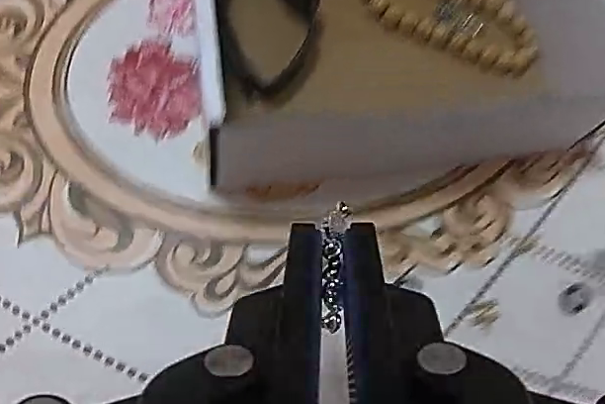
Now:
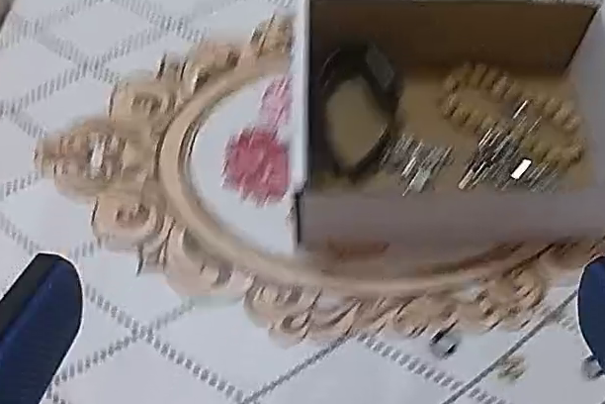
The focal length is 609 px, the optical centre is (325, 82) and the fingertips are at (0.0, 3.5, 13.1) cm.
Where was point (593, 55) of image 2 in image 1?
out of view
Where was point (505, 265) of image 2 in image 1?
[461, 192]
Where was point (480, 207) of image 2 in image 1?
[429, 124]
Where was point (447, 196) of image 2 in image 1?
[388, 113]
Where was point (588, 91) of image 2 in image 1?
out of view
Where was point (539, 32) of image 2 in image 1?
out of view
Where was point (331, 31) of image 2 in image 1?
out of view
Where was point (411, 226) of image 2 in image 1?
[349, 153]
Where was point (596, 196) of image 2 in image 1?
[562, 101]
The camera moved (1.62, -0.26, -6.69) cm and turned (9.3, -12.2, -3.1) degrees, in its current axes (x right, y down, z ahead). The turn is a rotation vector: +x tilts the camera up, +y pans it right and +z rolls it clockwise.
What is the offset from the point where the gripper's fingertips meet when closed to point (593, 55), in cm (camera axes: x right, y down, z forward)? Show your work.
Same point in image 1: out of view, so can't triangulate
Depth ≈ 33.3 cm
Right of the camera ≈ 15.7 cm
Down from the camera ≈ -1.5 cm
From the fingertips = (right, down, depth) − fingertips = (15.7, -1.5, 33.3) − (0.0, 3.5, 13.1) = (15.7, -5.0, 20.2) cm
Between the fingers? no
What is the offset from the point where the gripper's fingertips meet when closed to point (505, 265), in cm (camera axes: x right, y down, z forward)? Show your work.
Same point in image 1: (461, 192)
Lens distortion: too large to triangulate
Depth ≈ 30.5 cm
Right of the camera ≈ 9.6 cm
Down from the camera ≈ 9.8 cm
From the fingertips = (right, down, depth) − fingertips = (9.6, 9.8, 30.5) − (0.0, 3.5, 13.1) = (9.6, 6.3, 17.4) cm
Between the fingers? no
